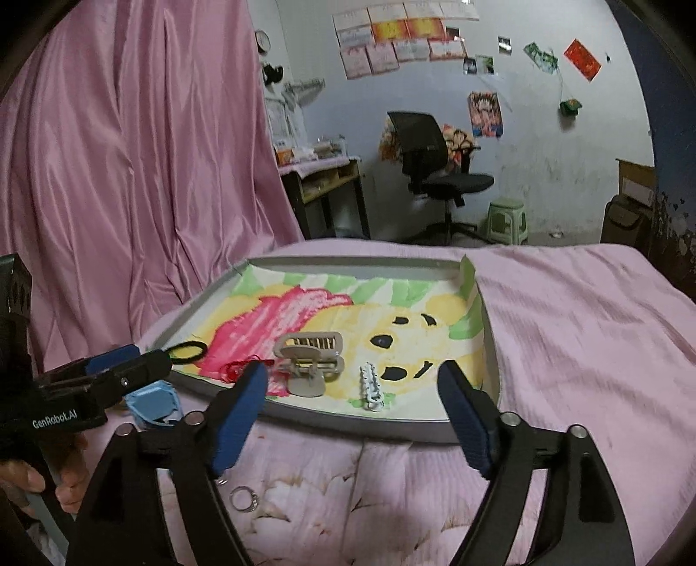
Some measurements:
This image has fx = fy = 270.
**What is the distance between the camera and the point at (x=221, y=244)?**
80.2 cm

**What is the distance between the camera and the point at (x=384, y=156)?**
183.4 cm

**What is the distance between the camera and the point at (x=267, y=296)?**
37.4 cm

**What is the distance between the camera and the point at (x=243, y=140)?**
88.9 cm

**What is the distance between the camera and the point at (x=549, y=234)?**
171.0 cm

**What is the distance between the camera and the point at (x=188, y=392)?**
22.8 cm

